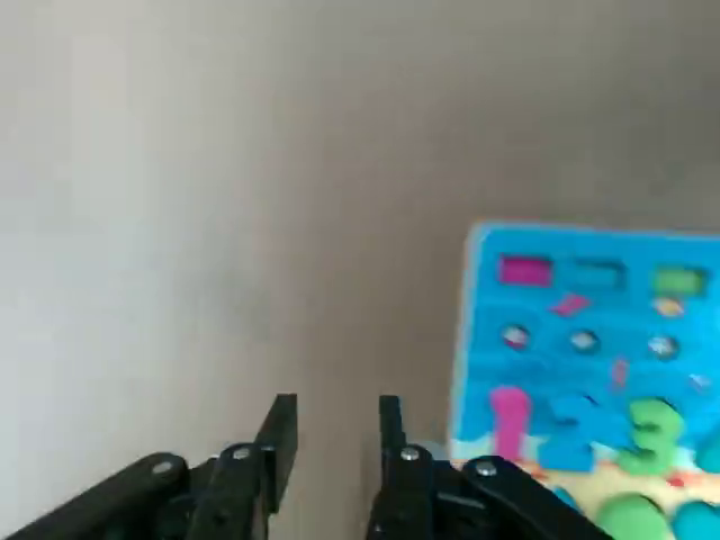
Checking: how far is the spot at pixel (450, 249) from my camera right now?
20.7 centimeters

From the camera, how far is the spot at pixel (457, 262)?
20.8 centimeters

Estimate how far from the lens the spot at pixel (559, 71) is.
18.8 centimeters

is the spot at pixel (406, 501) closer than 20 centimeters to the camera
Yep

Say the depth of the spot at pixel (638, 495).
21.8 centimeters

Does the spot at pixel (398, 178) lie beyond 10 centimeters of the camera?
Yep

